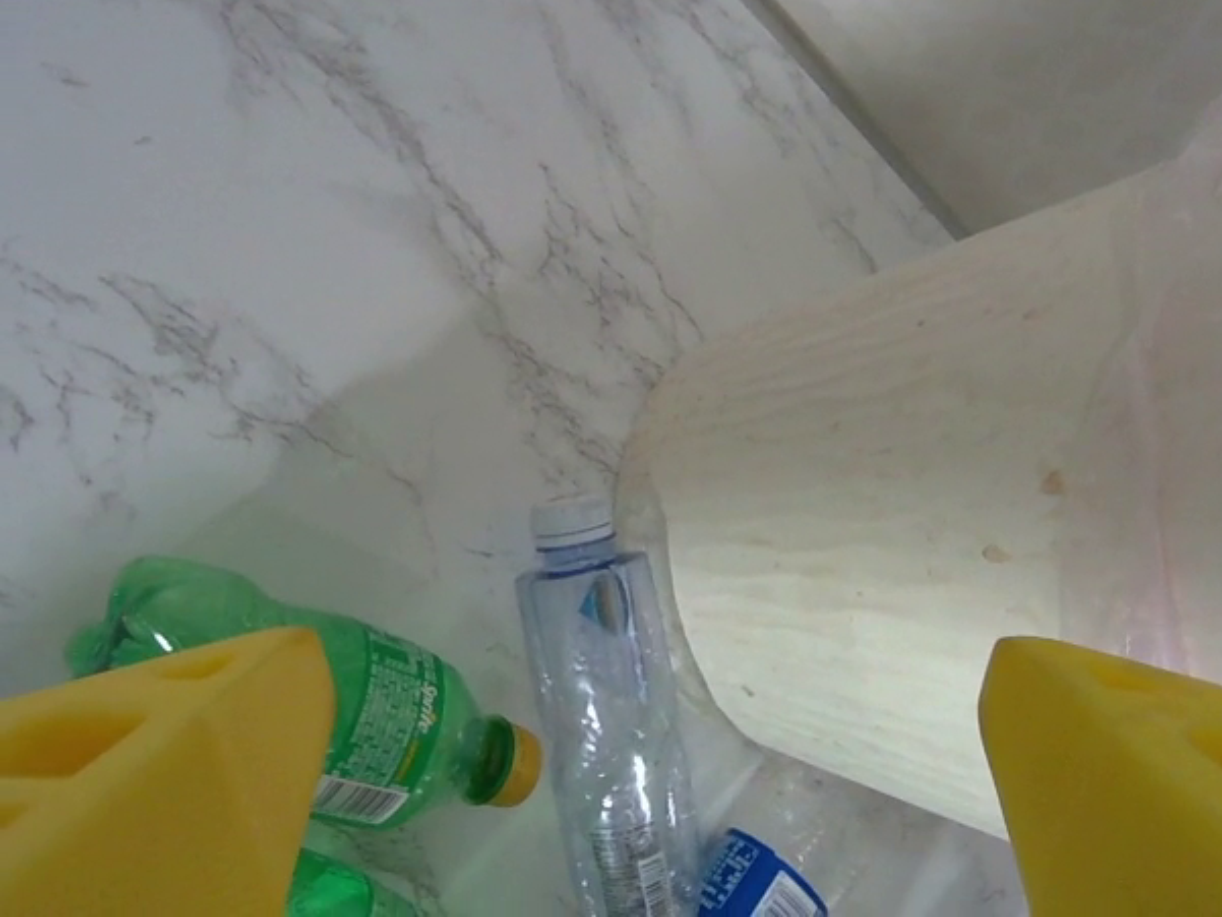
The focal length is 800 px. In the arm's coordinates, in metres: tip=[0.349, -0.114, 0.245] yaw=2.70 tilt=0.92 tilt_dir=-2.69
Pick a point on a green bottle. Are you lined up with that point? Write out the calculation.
Green bottle: pixel (377, 724)
Going straight down, the gripper lands at: (263, 593)
Error right in the picture ≈ 0.032 m
Error up in the picture ≈ -0.040 m
Picture right, in the arm's axes = (cos(yaw), sin(yaw)) = (cos(2.70), sin(2.70)) = (-0.904, 0.427)
Picture up, in the arm's axes = (-sin(yaw), cos(yaw)) = (-0.427, -0.904)
Move = error right × picture right + error up × picture up = 0.032 × (-0.904, 0.427) + (-0.040) × (-0.427, -0.904) = (-0.012, 0.050) m
Target = tip + move = (0.349, -0.114) + (-0.012, 0.050) = (0.337, -0.064) m
Distance to move = √((-0.012)² + 0.050²) = 0.051 m
Lined up (within 0.02 m)? 0.051 ≥ 0.02, so no
